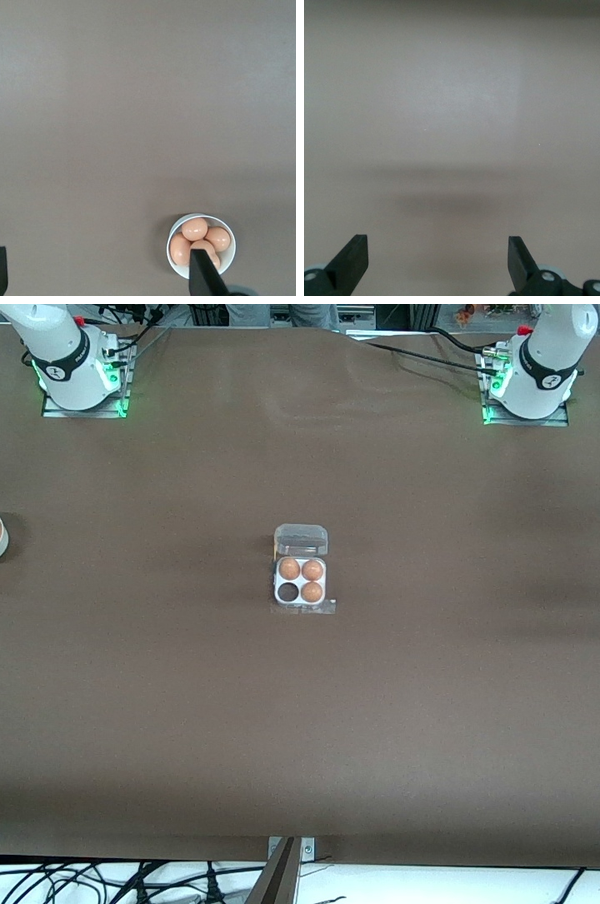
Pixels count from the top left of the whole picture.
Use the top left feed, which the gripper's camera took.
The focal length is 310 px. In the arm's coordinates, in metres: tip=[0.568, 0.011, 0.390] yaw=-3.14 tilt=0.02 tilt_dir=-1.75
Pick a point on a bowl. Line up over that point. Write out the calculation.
Bowl: at (171, 253)
Where the gripper would land: (112, 155)
Error right in the image ≈ 0.099 m
Error up in the image ≈ -0.164 m
Image right, in the arm's axes = (cos(yaw), sin(yaw)) = (cos(-3.14), sin(-3.14)) = (-1.000, -0.002)
Image up, in the arm's axes = (-sin(yaw), cos(yaw)) = (0.002, -1.000)
Move = error right × image right + error up × image up = 0.099 × (-1.000, -0.002) + (-0.164) × (0.002, -1.000) = (-0.099, 0.164) m
Target = tip + move = (0.568, 0.011) + (-0.099, 0.164) = (0.469, 0.175) m
Length of the move = √((-0.099)² + 0.164²) = 0.192 m
Lined up before the move (within 0.02 m)? 0.192 ≥ 0.02, so no
